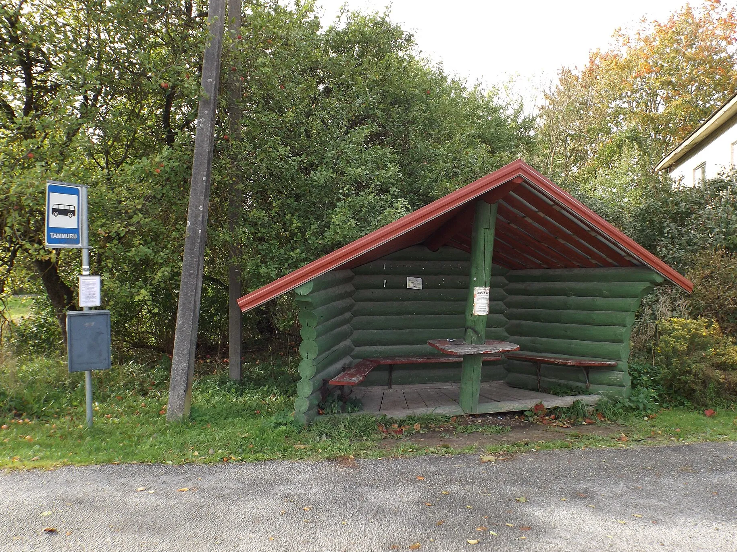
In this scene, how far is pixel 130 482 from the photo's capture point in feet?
15.0

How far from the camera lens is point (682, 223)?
35.5 ft

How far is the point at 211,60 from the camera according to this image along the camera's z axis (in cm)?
650

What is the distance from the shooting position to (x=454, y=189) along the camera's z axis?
37.6 ft

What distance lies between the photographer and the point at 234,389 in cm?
815

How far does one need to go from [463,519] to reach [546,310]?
4.56m

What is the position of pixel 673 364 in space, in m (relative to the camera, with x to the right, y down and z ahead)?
(4.26, 1.23, 7.29)

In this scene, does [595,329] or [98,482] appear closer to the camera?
[98,482]

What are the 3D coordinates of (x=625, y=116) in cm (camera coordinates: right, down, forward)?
(1332, -827, 2660)

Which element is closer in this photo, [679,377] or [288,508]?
[288,508]

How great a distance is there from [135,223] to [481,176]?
28.5 ft

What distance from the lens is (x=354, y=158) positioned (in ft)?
28.0

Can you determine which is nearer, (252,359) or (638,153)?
(252,359)

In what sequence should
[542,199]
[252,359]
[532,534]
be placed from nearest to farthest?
1. [532,534]
2. [542,199]
3. [252,359]

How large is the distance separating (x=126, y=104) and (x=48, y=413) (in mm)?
4717

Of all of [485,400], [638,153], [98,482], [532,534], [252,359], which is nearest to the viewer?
[532,534]

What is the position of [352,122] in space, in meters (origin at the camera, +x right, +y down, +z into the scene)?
(-0.34, -3.28, 10.83)

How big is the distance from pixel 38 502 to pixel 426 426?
400cm

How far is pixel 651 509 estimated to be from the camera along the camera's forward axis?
4157mm

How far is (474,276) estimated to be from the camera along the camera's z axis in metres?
6.32

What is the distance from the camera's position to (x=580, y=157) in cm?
2870

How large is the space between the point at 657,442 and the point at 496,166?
9.61 meters

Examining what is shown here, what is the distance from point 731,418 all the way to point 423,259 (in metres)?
4.50
